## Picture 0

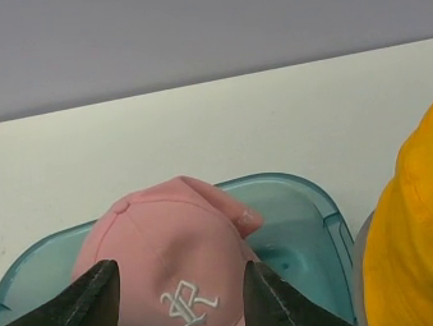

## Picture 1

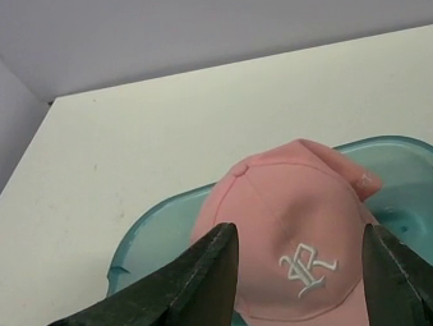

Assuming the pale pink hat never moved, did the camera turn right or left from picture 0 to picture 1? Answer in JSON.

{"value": "left"}

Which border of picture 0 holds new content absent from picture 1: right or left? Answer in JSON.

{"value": "right"}

